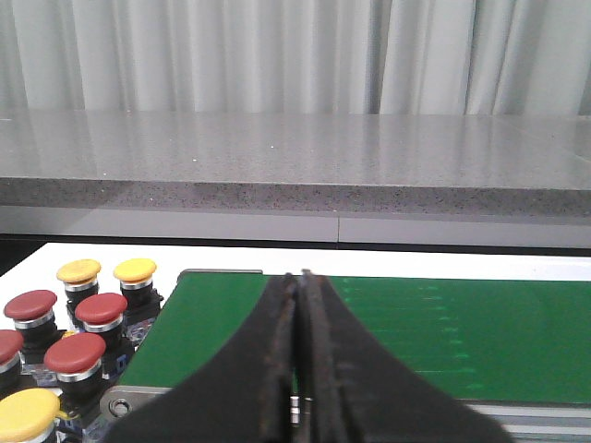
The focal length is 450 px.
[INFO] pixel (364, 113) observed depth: 113.9 centimetres
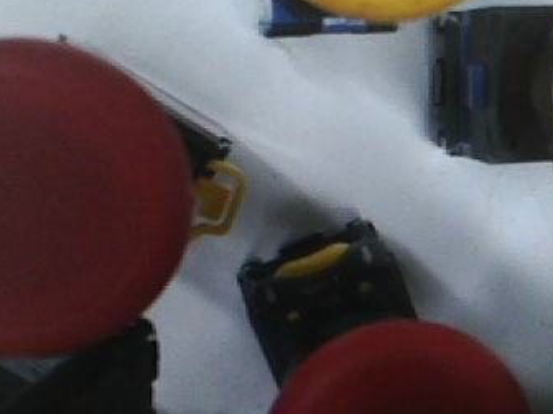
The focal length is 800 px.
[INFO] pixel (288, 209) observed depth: 17.8 centimetres
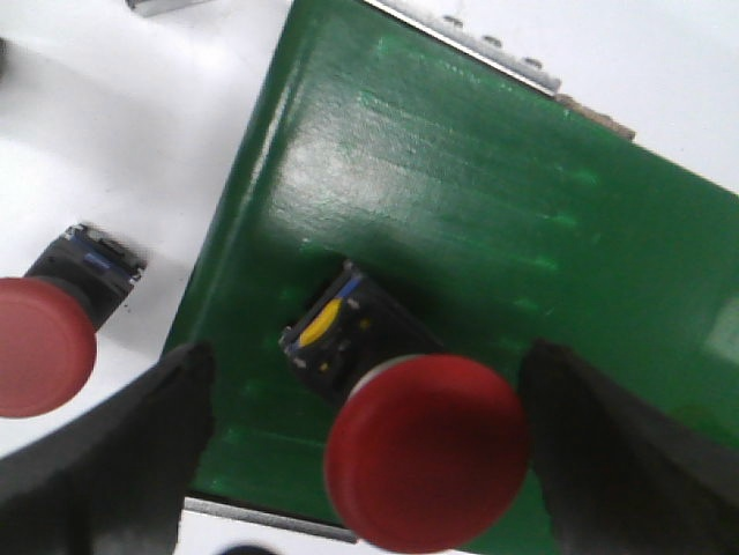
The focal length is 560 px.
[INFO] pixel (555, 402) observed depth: 10.5 centimetres
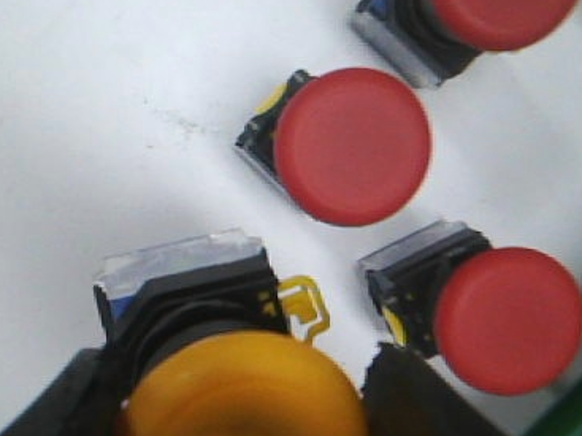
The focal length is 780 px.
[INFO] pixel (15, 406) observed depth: 25.1 centimetres
